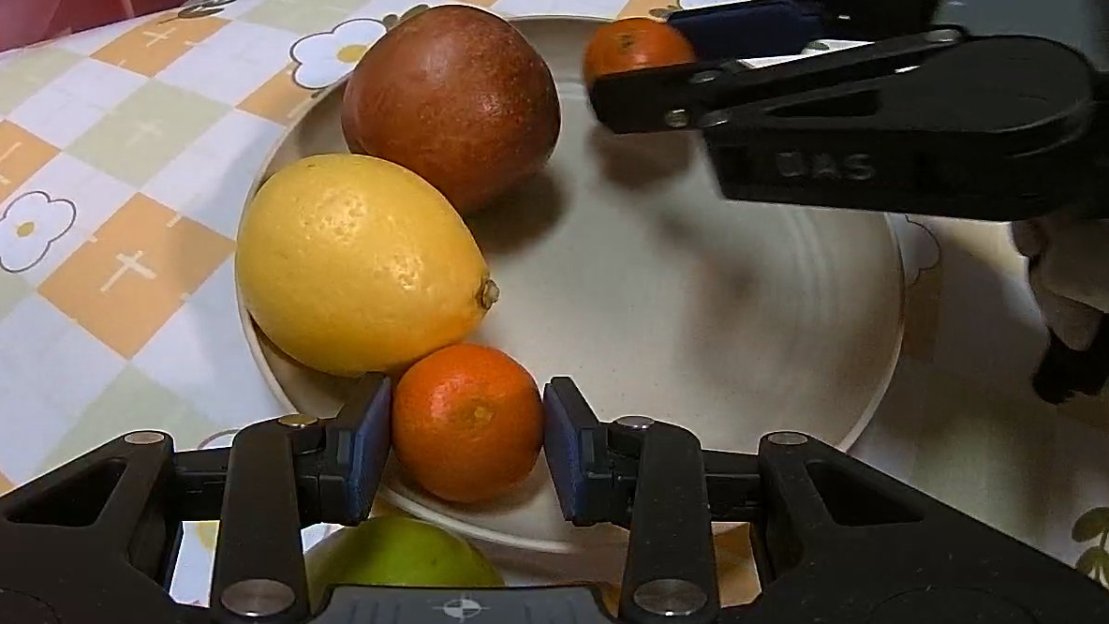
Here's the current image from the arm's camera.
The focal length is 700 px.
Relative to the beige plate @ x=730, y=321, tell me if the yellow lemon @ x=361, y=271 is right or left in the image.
left
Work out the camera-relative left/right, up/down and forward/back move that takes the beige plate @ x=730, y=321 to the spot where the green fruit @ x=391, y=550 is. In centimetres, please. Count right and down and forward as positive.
[-9.2, +3.2, -7.5]
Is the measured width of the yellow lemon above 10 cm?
nope
